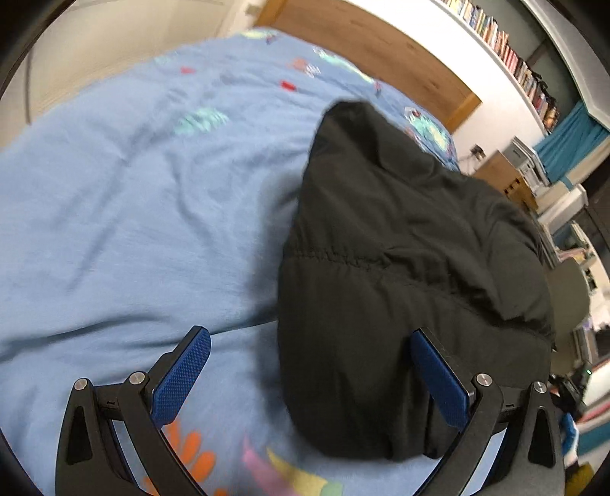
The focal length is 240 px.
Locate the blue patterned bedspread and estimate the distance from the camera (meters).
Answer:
(134, 210), 0.162 meters

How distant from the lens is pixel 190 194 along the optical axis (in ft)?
0.71

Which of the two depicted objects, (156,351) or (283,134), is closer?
(156,351)

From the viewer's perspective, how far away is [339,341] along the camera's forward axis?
0.367ft

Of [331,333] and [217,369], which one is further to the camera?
[217,369]

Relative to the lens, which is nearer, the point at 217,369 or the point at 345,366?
the point at 345,366

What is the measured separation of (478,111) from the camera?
115.4 centimetres

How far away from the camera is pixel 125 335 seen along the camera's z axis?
0.12 meters

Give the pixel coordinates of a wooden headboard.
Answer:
(381, 46)

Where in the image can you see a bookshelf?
(507, 50)

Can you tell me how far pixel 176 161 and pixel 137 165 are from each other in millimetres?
51

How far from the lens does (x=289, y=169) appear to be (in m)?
0.31

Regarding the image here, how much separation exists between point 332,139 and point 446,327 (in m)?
0.16

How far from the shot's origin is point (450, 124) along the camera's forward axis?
1273mm

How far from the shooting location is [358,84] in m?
0.81

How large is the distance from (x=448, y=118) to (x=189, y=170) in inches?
69.44

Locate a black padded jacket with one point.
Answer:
(400, 248)

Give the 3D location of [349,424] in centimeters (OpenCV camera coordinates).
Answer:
(2.2, 9.0, 10.4)

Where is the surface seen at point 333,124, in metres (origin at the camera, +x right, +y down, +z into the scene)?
(0.022, -0.120, 0.186)

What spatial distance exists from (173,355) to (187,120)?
33.1cm

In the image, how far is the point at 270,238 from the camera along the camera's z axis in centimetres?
22.3
